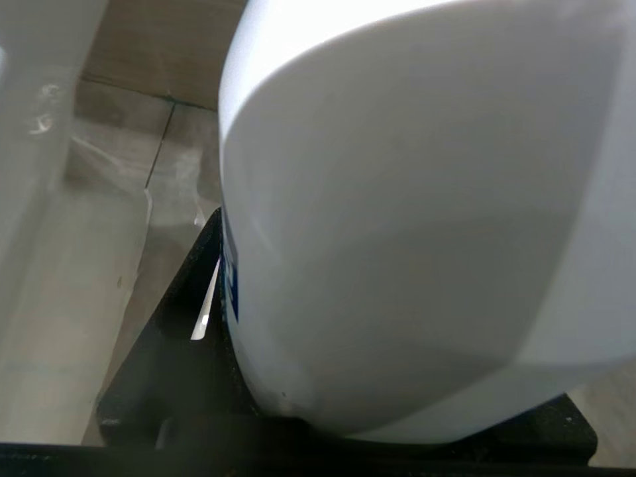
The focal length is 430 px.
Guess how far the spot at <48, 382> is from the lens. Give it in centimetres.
46 cm

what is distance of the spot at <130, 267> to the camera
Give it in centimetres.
52 cm

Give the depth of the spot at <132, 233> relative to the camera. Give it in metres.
0.53 m

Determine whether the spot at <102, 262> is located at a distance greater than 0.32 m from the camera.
yes

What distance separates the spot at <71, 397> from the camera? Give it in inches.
18 in

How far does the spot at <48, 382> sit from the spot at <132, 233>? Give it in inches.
8 in

